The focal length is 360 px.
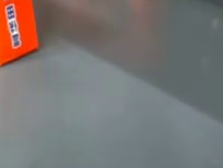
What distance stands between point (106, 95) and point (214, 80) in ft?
0.289

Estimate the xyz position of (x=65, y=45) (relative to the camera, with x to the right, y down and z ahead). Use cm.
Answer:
(-4.2, -3.5, 32.9)

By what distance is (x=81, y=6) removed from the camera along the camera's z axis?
0.387m

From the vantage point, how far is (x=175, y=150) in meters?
0.236

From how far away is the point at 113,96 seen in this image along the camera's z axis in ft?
0.898

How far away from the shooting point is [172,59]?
1.011 ft

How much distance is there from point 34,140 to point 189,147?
10.5 cm

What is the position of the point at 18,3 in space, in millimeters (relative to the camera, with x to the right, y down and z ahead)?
(-78, -68, 303)

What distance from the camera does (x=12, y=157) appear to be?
0.230 metres

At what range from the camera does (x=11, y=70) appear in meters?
0.303

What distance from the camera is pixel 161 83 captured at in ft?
0.934

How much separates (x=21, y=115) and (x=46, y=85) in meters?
0.036

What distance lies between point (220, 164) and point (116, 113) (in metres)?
0.080

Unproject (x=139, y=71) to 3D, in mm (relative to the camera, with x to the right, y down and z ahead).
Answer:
(23, -10, 297)

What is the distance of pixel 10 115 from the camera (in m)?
0.260

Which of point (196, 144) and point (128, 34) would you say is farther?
point (128, 34)

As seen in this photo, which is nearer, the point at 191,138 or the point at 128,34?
the point at 191,138

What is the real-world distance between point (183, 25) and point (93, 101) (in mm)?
135

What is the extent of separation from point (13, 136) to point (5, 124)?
0.55 inches

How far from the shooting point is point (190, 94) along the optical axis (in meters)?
0.276
